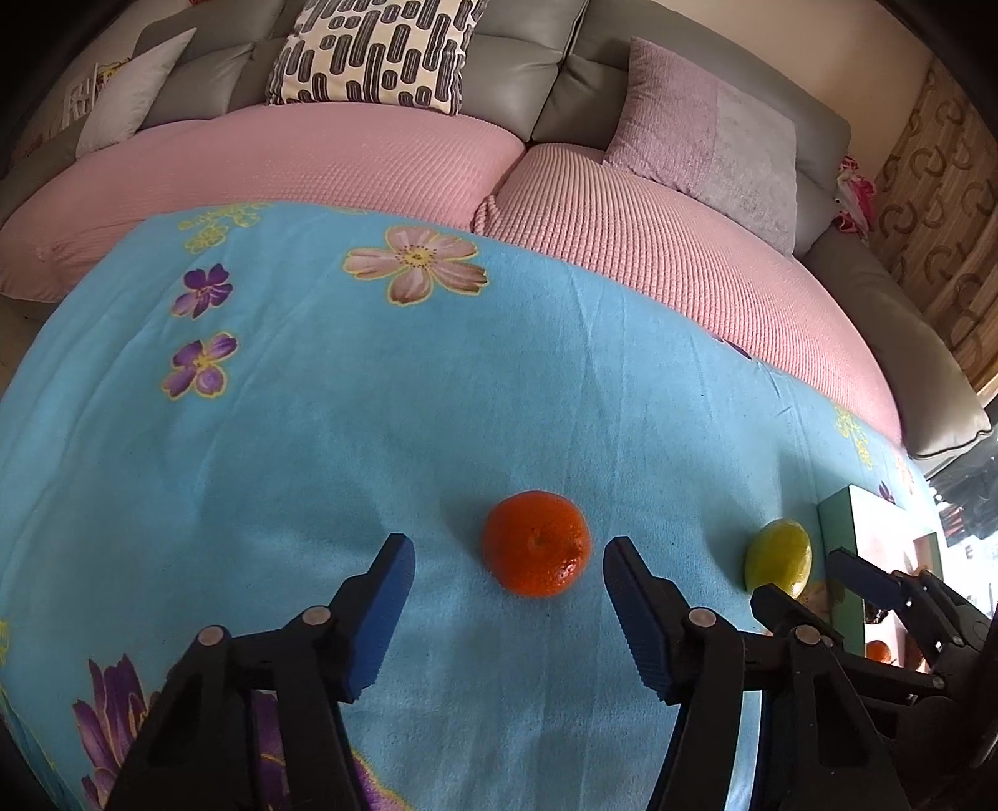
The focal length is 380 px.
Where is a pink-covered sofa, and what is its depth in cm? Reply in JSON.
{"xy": [374, 161], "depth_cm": 31.0}
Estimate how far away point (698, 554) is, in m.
0.166
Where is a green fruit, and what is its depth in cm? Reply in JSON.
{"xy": [779, 557], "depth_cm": 14.8}
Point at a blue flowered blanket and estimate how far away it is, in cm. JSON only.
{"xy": [312, 437], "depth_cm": 14.4}
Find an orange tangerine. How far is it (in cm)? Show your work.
Location: (536, 543)
Endpoints: (481, 544), (591, 544)
Span in pixels = 591 - 481 = 110 px
Physical span ~ 3.9 cm
Distance = focal length * physical span / span in pixels = 380 * 3.9 / 110 = 13.5 cm
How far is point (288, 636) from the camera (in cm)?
6.4
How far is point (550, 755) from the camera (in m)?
0.105
